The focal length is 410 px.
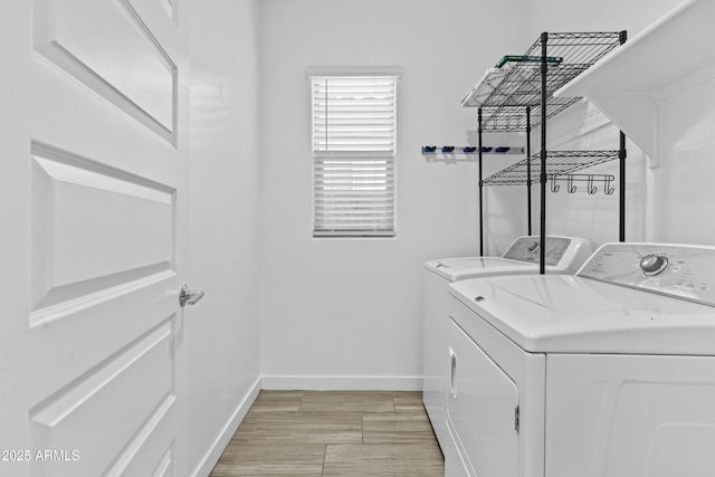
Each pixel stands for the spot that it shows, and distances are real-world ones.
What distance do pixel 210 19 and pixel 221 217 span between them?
33.8 inches

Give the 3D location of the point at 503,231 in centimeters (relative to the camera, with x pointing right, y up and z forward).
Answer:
(95, 4, 269)

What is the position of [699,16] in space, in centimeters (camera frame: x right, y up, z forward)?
(77, 50, 93)

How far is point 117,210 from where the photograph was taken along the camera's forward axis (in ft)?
2.43

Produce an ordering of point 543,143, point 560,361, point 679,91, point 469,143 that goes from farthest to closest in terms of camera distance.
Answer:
1. point 469,143
2. point 543,143
3. point 679,91
4. point 560,361

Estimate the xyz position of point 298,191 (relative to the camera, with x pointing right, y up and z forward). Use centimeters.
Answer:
(-39, 31, 272)

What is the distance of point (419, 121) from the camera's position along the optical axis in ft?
8.84

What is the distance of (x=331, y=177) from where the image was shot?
2.74 m

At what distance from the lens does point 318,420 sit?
226cm

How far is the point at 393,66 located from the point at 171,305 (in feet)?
7.25

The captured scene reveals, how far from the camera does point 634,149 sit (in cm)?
164

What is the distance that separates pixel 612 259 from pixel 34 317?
1.53 m

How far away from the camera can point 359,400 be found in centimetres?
253

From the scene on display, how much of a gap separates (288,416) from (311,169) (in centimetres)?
151

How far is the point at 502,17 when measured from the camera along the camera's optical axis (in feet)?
8.71

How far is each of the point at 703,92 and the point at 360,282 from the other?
6.35 feet

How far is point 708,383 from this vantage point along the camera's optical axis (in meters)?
0.76

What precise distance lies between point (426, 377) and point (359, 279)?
0.74 m

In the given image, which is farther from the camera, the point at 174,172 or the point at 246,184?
the point at 246,184

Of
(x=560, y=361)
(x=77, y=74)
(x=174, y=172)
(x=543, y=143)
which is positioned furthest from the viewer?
(x=543, y=143)

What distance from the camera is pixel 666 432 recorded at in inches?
30.1

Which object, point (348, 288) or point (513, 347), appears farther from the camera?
point (348, 288)

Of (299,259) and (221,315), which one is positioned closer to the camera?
(221,315)
